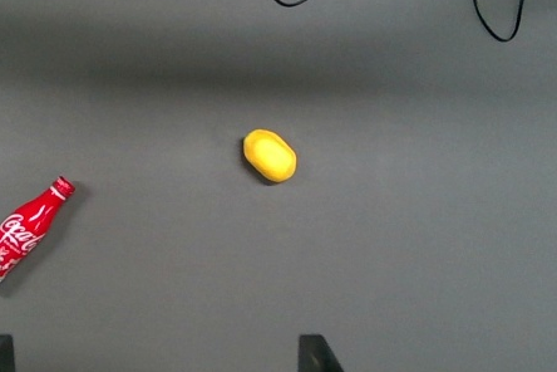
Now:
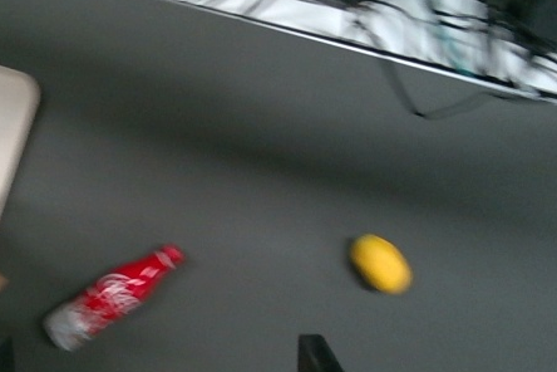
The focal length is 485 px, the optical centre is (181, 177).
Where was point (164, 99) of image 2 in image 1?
[31, 42]
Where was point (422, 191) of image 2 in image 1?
[302, 79]
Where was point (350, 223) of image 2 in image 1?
[235, 121]
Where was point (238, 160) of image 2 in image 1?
[115, 85]
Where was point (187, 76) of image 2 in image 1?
[49, 15]
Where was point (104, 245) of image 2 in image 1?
[2, 193]
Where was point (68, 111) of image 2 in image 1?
out of view
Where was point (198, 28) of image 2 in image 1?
out of view
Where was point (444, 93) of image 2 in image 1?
out of view
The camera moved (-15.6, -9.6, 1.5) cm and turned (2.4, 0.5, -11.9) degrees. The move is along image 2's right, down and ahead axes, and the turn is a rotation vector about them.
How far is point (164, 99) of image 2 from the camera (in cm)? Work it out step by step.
Same point in image 1: (31, 42)
Lens distortion: small
Without the rotation = (31, 42) rotated by (-2.4, -0.5, 11.9) degrees = (57, 35)
Disparity in x = 57 − 164 = -107 px
Pixels from centre = 57 − 181 = -124 px
Depth = (focal length × move right − pixels from centre × move ahead) ÷ disparity = (485 × (-15.6) − (-124) × 1.5) ÷ (-107) = (-7566 − (-186)) ÷ (-107) = -7380 ÷ (-107) = 69.0 cm
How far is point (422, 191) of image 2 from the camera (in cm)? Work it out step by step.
Same point in image 1: (302, 79)
Lens distortion: small
Without the rotation = (302, 79) rotated by (-2.4, -0.5, 11.9) degrees = (312, 126)
Disparity in x = 312 − 422 = -110 px
Pixels from centre = 312 − 181 = 131 px
Depth = (focal length × move right − pixels from centre × move ahead) ÷ disparity = (485 × (-15.6) − 131 × 1.5) ÷ (-110) = (-7566 − 196.5) ÷ (-110) = -7762.5 ÷ (-110) = 70.6 cm
